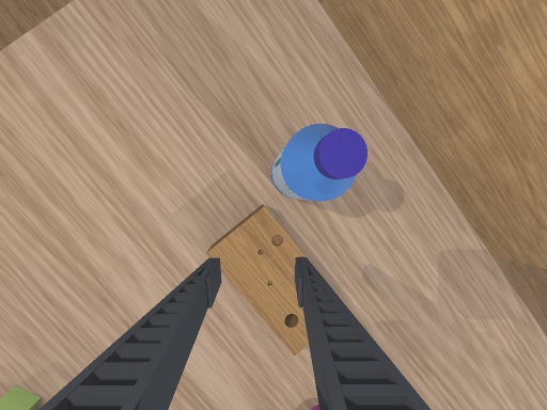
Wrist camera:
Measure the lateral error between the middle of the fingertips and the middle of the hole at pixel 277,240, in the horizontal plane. 25 mm
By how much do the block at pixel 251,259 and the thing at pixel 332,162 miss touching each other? 25 mm
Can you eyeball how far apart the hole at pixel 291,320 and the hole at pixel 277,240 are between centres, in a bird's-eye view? 88 mm
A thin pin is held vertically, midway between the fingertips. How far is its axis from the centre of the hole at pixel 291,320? 102 mm
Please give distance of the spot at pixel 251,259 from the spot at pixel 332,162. 151 mm
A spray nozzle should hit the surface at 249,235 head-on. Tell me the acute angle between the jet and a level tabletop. 90°
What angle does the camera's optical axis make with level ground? 84°
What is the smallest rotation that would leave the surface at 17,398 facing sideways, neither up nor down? 0°
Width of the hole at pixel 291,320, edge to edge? 15 mm
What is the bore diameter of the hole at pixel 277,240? 12 mm
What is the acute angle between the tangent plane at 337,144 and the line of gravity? 90°
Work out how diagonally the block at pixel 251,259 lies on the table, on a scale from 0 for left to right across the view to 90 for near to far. 51°
